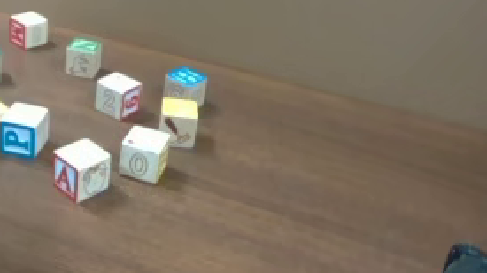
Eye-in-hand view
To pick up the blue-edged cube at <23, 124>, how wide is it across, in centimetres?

about 3.5 cm

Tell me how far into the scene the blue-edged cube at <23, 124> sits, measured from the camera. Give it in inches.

about 17.1 in

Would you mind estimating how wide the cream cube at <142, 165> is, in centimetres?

about 3.5 cm

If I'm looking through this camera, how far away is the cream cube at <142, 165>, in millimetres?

about 428 mm

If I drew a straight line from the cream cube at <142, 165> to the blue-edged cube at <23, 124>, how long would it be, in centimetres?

about 9.5 cm

